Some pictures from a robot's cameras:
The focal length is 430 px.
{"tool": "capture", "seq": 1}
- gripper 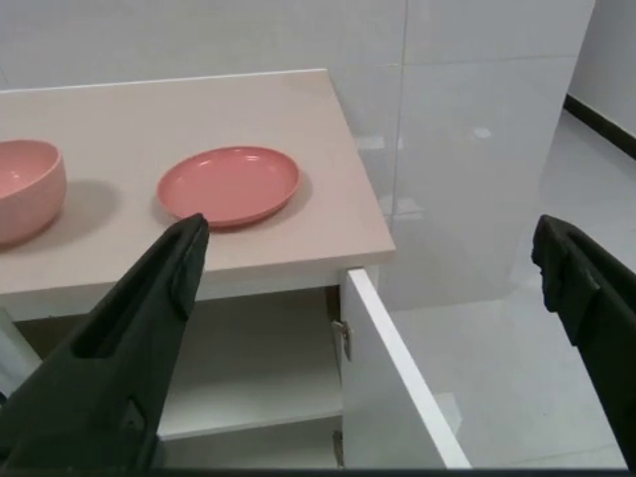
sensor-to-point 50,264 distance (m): 0.459
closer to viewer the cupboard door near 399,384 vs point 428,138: cupboard door near 399,384
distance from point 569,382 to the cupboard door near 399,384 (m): 1.012
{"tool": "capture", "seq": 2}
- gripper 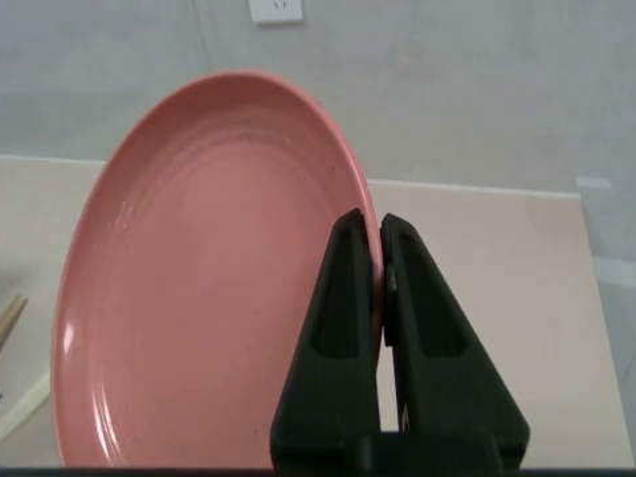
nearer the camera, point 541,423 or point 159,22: point 541,423
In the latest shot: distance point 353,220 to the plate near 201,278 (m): 0.082
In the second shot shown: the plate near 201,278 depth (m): 0.172
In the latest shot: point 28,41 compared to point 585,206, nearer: point 585,206
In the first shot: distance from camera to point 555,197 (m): 1.716
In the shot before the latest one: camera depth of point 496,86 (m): 0.979
